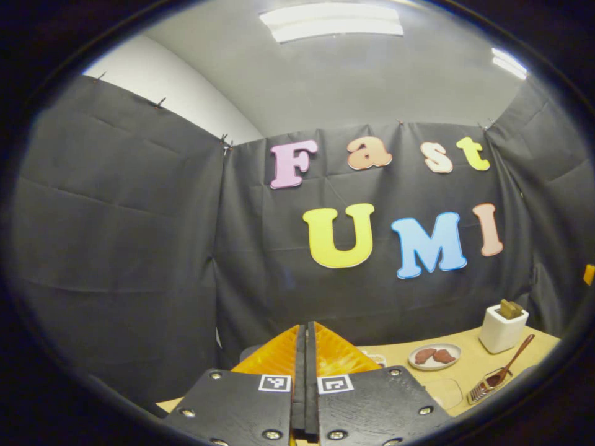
Of the two, the spot at <216, 104> and the spot at <165, 174>, the farther is the spot at <216, 104>.
Along the camera's viewing axis, the spot at <228, 124> is 2106 mm out.
From where the picture was taken, the spot at <322, 231> is about 938 mm away.
Between the spot at <372, 114> and the spot at <347, 216>, the one more in the foreground is the spot at <347, 216>.
Along the camera's viewing axis, the spot at <206, 335> is 806 mm out.
